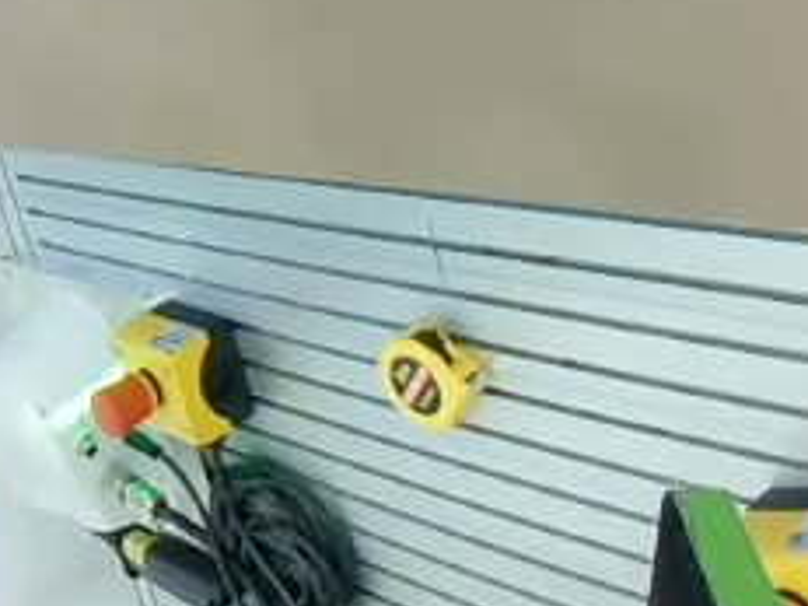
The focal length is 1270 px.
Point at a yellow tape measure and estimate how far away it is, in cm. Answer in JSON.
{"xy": [431, 380], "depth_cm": 71.2}
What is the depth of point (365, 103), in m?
0.477
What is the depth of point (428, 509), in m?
0.805
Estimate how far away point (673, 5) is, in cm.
36.2
